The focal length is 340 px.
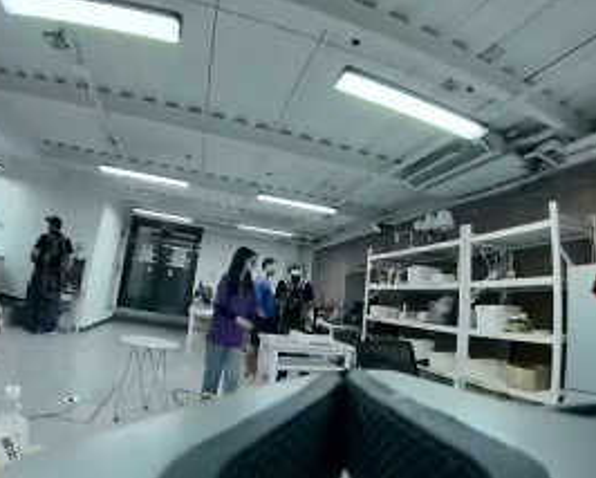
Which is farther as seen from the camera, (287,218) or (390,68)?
(287,218)

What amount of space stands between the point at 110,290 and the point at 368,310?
4394 mm

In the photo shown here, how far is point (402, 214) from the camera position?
16.829ft

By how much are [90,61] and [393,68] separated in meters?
2.692

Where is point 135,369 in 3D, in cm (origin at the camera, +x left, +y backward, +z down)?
(202.2, -397.1, 162.6)

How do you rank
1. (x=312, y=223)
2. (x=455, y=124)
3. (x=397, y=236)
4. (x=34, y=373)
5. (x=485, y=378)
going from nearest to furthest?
(x=455, y=124)
(x=485, y=378)
(x=34, y=373)
(x=397, y=236)
(x=312, y=223)

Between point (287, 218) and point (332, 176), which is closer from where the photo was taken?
point (332, 176)

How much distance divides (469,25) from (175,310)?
5767mm

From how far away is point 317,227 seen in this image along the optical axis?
5647 millimetres

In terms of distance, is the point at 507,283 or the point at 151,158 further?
the point at 151,158

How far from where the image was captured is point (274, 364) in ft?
9.503

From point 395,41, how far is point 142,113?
8.748 feet

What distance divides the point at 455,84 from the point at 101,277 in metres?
5.865

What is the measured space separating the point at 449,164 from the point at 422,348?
1991mm

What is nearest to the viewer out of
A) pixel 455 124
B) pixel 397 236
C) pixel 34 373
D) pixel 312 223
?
pixel 455 124

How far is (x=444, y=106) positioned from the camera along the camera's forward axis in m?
2.095

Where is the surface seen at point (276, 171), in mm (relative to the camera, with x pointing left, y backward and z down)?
(312, -4776, -958)

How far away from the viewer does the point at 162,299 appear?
225.47 inches

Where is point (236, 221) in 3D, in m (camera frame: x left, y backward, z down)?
(1.015, -5.551, -0.288)

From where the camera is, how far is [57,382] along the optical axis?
9.620 ft

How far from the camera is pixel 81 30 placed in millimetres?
2241

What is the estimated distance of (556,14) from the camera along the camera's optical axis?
1.437 meters

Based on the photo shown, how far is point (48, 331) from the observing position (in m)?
4.845
